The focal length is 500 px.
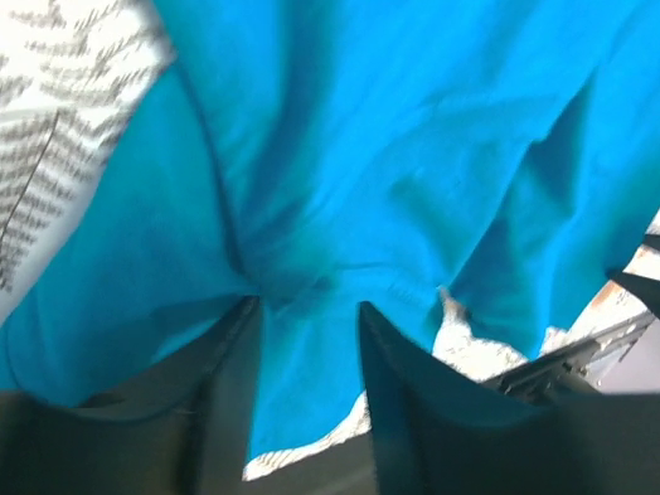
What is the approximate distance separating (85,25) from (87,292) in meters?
0.061

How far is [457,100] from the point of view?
0.138 meters

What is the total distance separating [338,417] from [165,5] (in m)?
0.183

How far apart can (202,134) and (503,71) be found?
0.083 meters

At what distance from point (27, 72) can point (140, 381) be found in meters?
0.063

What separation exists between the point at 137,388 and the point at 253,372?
0.063m

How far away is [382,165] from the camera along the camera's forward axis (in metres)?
0.146

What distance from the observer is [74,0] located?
0.295 ft

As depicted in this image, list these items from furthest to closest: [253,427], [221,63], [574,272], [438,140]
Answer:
[574,272] → [253,427] → [438,140] → [221,63]

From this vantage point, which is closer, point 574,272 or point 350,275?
point 350,275

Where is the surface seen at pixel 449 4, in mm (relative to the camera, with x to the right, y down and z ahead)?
(28, -58, 118)

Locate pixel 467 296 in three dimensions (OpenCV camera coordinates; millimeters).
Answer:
(67, 24, 242)

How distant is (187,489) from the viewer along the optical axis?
0.221 feet

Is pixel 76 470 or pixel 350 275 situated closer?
pixel 76 470

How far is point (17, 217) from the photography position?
10.5 centimetres

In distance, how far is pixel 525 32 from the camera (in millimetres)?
132

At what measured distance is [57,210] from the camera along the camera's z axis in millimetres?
110

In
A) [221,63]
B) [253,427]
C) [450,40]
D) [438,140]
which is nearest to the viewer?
[221,63]

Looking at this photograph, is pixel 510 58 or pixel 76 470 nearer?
pixel 76 470

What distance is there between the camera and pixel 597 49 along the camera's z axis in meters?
0.149

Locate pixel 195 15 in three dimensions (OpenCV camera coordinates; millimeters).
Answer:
(-27, -46, 96)

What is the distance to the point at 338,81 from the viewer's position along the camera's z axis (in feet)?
0.365
